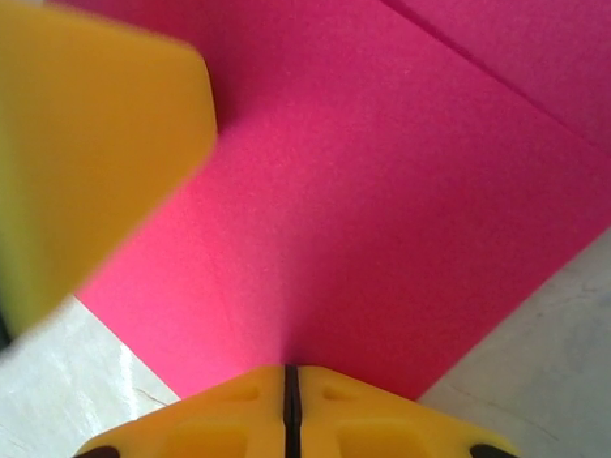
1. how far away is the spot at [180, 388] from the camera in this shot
around 113 millimetres
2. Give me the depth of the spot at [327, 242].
around 78 millimetres
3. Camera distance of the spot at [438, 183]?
around 67 millimetres
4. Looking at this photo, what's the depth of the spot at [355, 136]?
around 70 millimetres
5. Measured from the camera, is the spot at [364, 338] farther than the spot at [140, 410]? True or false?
false
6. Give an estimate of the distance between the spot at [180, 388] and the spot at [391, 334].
around 56 millimetres
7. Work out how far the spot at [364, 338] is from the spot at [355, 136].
around 32 millimetres
